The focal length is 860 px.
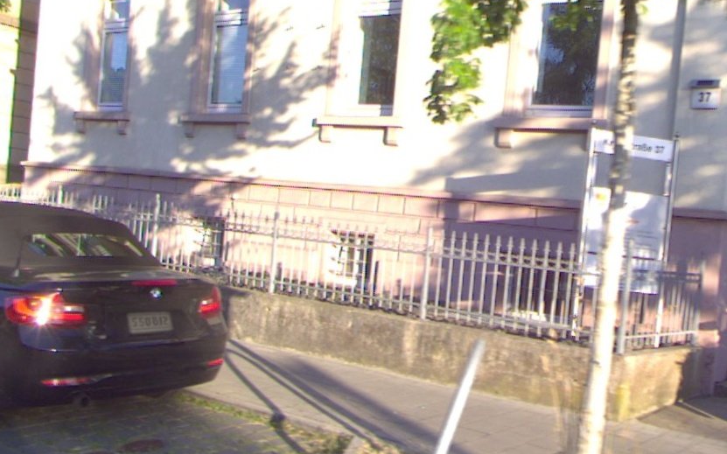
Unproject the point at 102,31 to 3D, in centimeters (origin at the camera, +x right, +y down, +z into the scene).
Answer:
(-435, -319, 1578)

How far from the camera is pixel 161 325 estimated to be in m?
6.18

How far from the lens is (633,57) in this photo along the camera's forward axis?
12.9ft

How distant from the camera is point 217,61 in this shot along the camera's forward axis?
13910 mm

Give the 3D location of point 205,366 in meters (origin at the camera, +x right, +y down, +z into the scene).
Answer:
(-1.11, 0.97, 6.42)

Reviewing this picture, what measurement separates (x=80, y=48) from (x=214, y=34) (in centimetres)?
326

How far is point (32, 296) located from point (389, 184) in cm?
614

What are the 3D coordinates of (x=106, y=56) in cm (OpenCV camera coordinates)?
(-432, -279, 1583)

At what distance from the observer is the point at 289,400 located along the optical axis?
7.16 m

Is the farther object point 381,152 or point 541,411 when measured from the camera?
point 381,152

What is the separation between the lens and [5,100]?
2361 cm

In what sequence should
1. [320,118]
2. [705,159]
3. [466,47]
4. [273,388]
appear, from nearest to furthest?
[466,47]
[273,388]
[705,159]
[320,118]

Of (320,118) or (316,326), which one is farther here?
(320,118)

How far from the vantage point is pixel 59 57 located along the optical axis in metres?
16.4

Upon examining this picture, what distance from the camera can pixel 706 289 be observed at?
8275 millimetres

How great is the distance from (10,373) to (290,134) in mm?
7300

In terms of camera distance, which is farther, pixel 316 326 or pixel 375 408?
pixel 316 326

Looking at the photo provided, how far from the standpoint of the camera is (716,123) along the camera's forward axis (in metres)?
8.39

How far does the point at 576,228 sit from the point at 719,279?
171cm

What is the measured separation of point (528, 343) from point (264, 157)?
6325 mm

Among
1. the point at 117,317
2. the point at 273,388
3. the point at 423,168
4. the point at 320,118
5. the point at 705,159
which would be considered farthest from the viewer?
the point at 320,118

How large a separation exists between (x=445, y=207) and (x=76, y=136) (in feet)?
26.2

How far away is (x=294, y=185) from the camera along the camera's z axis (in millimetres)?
12280
